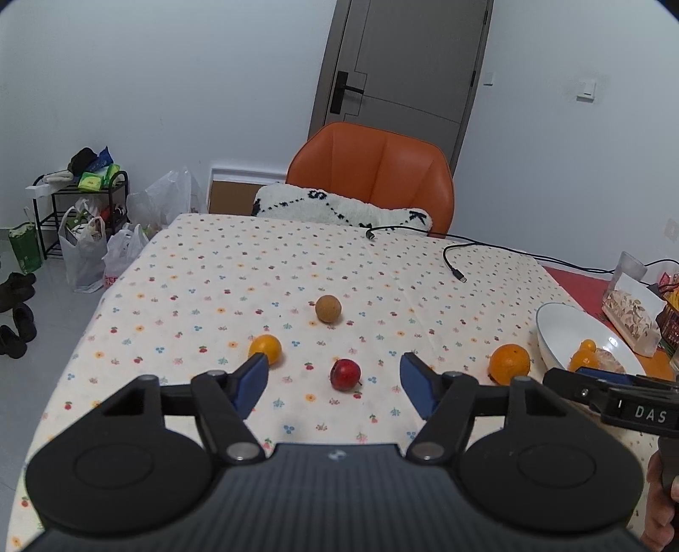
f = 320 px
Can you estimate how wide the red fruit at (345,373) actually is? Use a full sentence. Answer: From the image, the width of the red fruit at (345,373) is estimated at 2.4 centimeters.
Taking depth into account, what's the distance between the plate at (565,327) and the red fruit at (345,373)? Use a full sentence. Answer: A string stretched from the plate at (565,327) to the red fruit at (345,373) would measure 33.0 centimeters.
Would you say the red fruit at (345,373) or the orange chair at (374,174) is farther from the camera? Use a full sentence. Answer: Of the red fruit at (345,373) and the orange chair at (374,174), the more remote from the camera is the orange chair.
